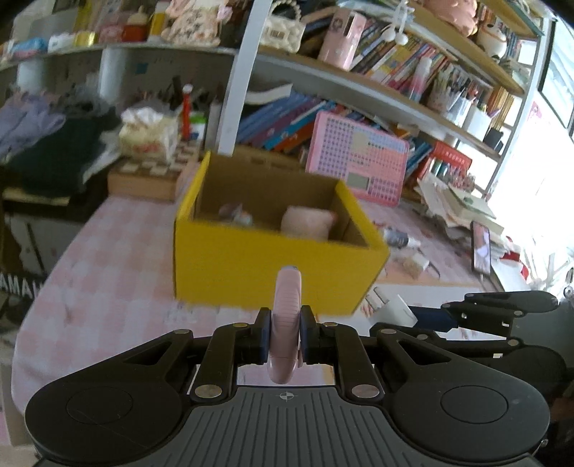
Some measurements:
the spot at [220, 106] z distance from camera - 63.8 centimeters
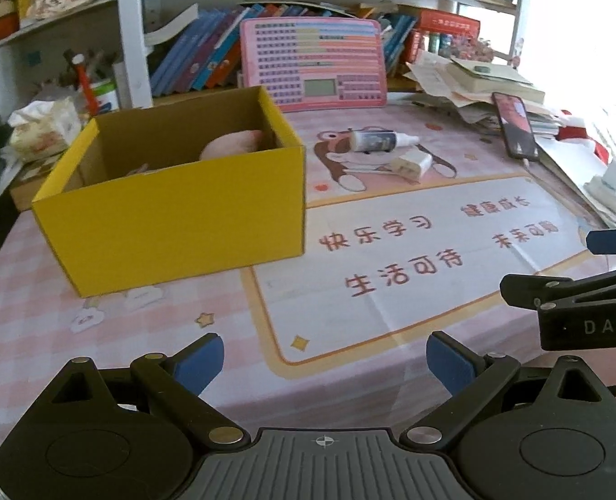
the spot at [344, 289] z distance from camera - 30.8 centimeters
